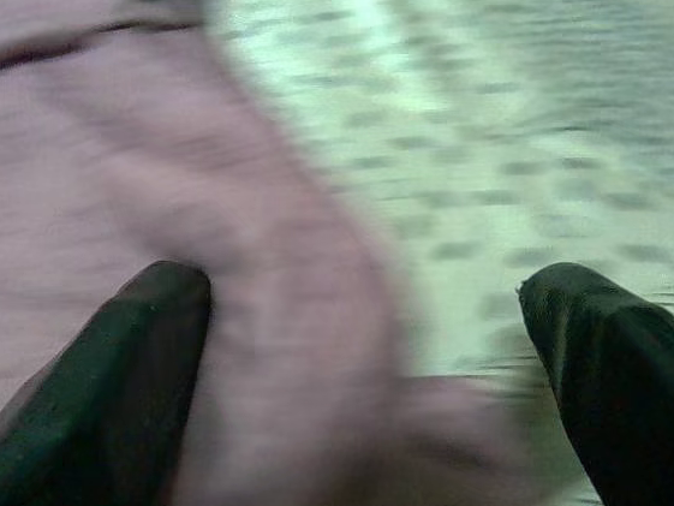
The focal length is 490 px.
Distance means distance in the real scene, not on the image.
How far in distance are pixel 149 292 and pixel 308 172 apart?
5.3cm

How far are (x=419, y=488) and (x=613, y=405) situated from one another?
3.8 cm

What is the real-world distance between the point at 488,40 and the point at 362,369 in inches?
5.32

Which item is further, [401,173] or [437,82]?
[437,82]

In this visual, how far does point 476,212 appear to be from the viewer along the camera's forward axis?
5.37 inches

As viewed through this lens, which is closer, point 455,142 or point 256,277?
point 256,277

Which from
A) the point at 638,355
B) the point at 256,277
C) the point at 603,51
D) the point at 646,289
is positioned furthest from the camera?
the point at 603,51

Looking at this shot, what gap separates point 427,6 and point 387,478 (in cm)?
16.3

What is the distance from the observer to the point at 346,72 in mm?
162

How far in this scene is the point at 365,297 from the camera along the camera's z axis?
10.1cm

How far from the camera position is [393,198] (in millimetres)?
135

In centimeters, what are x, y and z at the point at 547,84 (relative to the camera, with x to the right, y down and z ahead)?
(7.0, -5.6, 16.2)

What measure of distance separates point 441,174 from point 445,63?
49mm

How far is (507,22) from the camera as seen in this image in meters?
0.178

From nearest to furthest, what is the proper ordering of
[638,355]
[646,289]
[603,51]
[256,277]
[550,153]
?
[638,355], [256,277], [646,289], [550,153], [603,51]

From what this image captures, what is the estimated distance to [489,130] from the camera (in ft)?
0.499

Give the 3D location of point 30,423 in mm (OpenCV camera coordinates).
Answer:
(-35, 19, 55)

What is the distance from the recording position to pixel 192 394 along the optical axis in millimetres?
87

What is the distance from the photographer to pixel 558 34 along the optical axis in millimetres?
175

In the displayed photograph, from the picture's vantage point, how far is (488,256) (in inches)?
5.08

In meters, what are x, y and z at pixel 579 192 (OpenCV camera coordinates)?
(0.070, -0.017, 0.141)

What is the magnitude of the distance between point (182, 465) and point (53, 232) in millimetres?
58

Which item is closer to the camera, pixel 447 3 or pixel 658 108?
pixel 658 108
